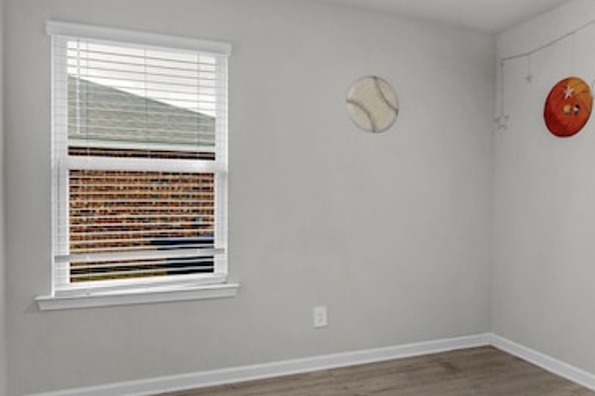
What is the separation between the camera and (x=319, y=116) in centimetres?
335

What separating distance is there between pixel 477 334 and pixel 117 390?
2.54 meters

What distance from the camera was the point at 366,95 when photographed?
3.45 m

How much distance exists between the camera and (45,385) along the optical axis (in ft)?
9.56

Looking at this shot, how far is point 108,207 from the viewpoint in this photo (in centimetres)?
301

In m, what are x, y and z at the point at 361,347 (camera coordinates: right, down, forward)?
(0.46, 1.05, 3.48)

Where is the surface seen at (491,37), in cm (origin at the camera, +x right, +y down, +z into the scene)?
(153, -126, 380)

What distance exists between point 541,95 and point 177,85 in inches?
94.6

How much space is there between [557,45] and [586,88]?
0.43m

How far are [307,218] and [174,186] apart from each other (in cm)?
85

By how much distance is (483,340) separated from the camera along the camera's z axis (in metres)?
3.77

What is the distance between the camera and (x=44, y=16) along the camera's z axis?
290cm

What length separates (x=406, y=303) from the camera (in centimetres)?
358

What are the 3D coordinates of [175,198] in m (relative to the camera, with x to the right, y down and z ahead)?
(-0.71, 0.00, 3.12)

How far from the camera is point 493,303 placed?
379cm

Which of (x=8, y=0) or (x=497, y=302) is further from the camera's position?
(x=497, y=302)

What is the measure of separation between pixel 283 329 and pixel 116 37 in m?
2.00

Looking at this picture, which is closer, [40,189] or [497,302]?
[40,189]

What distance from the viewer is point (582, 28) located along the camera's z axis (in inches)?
117

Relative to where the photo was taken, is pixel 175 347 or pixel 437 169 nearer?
pixel 175 347

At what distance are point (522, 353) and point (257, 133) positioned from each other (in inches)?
95.7
